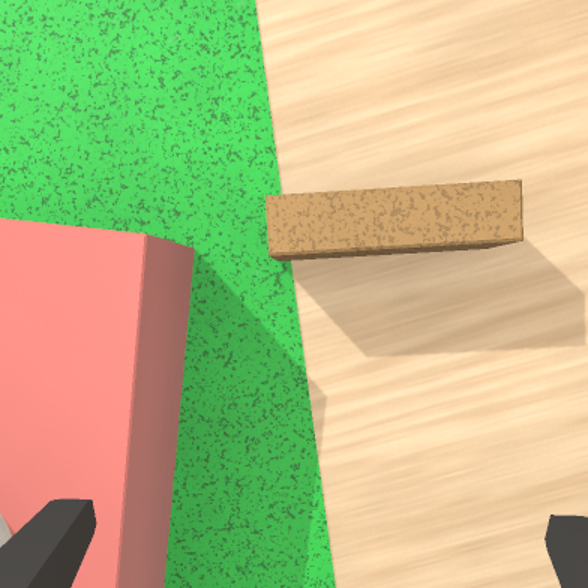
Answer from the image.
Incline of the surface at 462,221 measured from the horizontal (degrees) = 0
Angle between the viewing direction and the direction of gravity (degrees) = 3
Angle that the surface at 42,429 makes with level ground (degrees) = 0
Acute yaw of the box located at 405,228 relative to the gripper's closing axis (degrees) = 4
